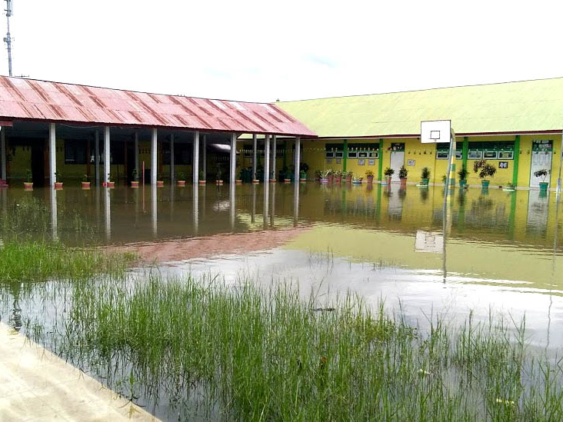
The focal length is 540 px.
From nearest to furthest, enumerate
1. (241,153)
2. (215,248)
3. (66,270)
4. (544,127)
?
(66,270) < (215,248) < (544,127) < (241,153)

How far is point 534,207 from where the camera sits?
64.5 ft

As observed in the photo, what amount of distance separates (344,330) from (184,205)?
13.9 m

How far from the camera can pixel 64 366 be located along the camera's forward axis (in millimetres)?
4317

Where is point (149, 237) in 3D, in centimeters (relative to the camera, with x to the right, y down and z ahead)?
(-278, 55, 1137)

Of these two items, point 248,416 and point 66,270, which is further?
point 66,270

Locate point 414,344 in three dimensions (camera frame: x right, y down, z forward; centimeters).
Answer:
(128, 128, 510)

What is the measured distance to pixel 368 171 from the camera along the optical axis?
3723 centimetres

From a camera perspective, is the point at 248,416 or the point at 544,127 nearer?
the point at 248,416

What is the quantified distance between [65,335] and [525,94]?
33.3 m

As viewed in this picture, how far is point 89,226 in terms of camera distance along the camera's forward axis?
41.1 ft

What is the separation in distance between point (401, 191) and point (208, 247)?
19.6m

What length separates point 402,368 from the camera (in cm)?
422

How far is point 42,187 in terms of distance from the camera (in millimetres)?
25685

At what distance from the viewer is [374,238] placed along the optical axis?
11786 millimetres

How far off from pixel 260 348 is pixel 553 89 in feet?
109

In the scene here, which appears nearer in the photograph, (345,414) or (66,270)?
(345,414)

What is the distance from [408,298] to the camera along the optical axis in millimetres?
6776

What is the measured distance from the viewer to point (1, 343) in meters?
4.74

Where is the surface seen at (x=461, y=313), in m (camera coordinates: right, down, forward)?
(2.07, 1.18, 6.13)

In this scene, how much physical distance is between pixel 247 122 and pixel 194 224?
774 inches

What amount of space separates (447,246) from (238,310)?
22.3 feet

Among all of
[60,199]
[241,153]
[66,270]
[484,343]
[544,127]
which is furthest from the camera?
[241,153]
